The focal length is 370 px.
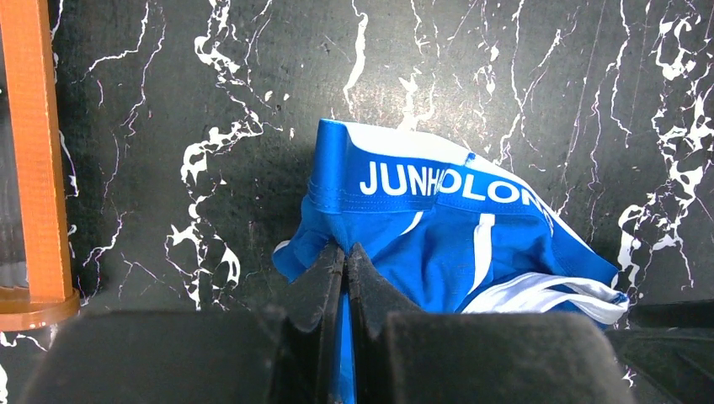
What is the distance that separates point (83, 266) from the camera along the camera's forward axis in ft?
0.81

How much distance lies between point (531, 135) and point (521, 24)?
0.245 feet

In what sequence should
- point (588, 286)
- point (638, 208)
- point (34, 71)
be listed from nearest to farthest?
point (34, 71), point (588, 286), point (638, 208)

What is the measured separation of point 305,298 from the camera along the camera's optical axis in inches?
3.41

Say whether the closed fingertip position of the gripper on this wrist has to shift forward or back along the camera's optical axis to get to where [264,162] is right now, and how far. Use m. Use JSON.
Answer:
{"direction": "forward", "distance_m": 0.096}

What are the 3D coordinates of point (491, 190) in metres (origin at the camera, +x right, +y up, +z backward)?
(0.089, 0.009, -0.230)

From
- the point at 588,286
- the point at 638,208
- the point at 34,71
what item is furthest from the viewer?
the point at 638,208

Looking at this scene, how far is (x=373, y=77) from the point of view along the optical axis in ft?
0.79

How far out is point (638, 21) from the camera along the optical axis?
250 mm

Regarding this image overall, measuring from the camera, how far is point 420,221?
0.706 ft

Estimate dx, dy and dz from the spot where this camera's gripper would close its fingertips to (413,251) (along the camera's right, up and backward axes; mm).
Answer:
(40, -9, -66)

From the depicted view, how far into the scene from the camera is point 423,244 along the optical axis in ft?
0.72

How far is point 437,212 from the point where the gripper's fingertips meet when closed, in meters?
0.09

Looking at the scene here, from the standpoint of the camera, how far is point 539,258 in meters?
0.24

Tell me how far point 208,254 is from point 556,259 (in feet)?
0.79

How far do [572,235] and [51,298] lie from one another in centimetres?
34.7

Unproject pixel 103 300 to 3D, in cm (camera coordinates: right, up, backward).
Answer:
(-17.2, -6.7, -25.2)

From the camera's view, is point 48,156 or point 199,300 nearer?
point 48,156

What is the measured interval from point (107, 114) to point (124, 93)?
17mm

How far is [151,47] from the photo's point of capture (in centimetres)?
22.7

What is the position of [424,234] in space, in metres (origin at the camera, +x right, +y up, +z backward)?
(0.045, -0.017, -0.220)

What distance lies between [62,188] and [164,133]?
0.07 meters

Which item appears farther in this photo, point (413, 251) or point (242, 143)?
point (242, 143)

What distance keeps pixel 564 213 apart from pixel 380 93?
16.3cm

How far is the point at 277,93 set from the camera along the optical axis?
0.782 feet

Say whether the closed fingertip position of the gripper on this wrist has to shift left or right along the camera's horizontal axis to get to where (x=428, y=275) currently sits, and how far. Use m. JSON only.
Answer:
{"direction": "right", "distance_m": 0.049}
